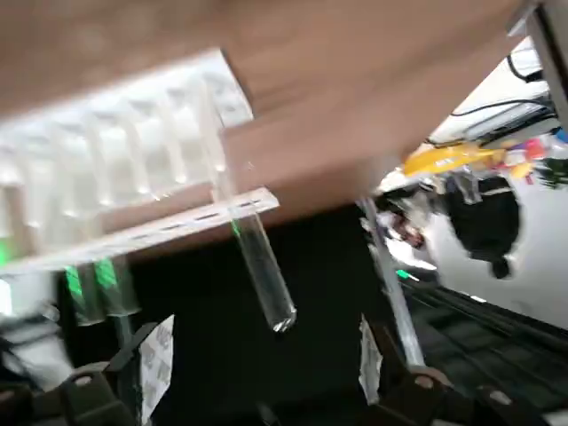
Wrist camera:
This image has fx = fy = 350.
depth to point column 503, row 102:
53 centimeters
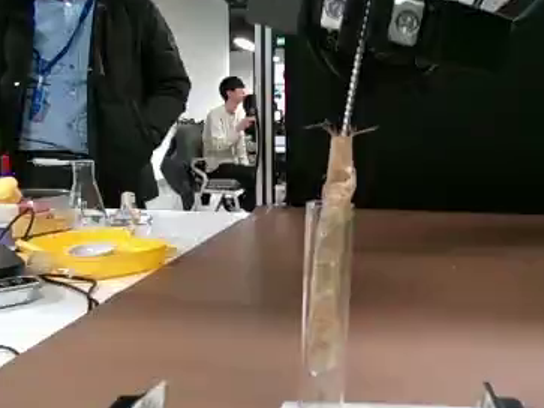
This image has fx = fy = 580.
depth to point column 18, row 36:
148 centimeters
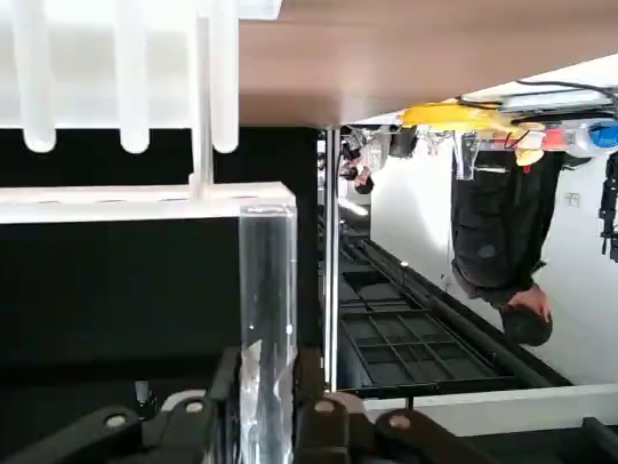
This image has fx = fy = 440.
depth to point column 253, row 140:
136 centimeters
